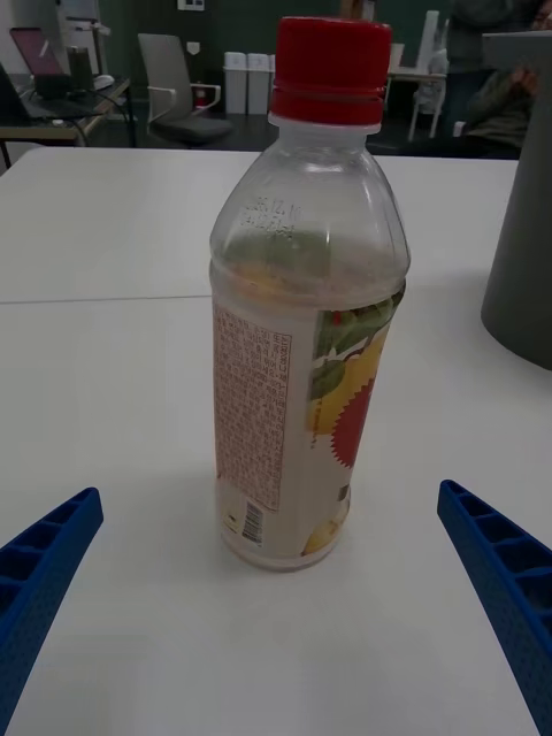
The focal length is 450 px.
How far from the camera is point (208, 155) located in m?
0.887

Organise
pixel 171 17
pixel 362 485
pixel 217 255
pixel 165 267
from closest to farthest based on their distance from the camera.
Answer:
pixel 217 255 → pixel 362 485 → pixel 165 267 → pixel 171 17

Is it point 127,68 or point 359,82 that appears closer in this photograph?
point 359,82

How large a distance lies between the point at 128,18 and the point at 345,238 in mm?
4879

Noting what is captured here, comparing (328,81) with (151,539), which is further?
(151,539)

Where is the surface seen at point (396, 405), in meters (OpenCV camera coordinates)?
(0.087, 0.025, 0.322)

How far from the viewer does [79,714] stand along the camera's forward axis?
0.171m

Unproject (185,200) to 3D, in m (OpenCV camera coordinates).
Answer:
(-0.129, -0.247, 0.655)

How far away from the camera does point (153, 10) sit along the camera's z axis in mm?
3835

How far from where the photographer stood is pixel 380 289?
0.135 m

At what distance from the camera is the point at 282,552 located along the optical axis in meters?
0.209

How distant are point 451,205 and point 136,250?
50.2 cm

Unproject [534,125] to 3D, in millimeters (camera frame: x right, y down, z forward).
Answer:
(189, -178, 325)

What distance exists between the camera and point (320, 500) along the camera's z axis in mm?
191

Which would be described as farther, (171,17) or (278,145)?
(171,17)

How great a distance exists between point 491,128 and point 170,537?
286.2 centimetres

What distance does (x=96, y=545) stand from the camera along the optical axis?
0.740ft

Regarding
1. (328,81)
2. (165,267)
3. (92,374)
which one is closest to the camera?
(328,81)

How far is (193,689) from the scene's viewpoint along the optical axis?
17.9cm

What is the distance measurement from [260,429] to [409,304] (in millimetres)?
322

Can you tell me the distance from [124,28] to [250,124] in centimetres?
127.8

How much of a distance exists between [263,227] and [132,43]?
4825 millimetres

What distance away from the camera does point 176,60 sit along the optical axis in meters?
3.317
